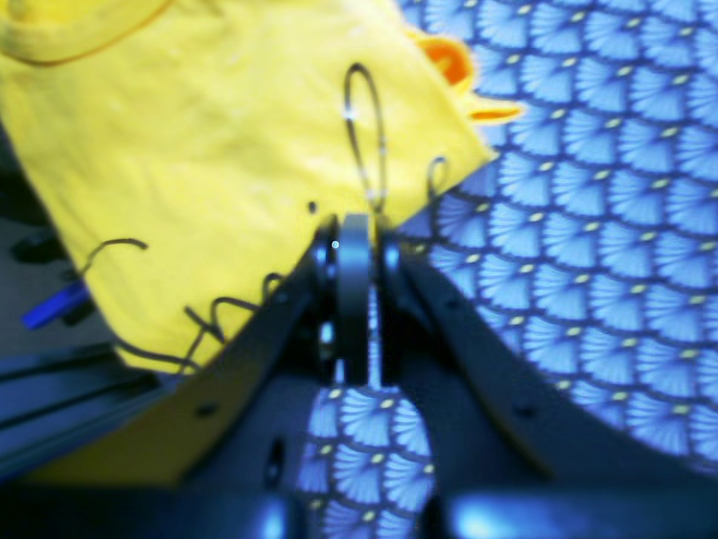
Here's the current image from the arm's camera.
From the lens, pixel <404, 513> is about 20.4 cm away.
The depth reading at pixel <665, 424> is 19.6 cm.
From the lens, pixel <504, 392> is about 6.0 cm away.
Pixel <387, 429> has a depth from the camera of 20.7 cm.
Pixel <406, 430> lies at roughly 20.6 cm from the camera.
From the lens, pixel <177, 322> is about 21.4 cm away.
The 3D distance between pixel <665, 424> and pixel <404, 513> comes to 13.6 cm.
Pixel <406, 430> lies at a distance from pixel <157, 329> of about 13.8 cm.
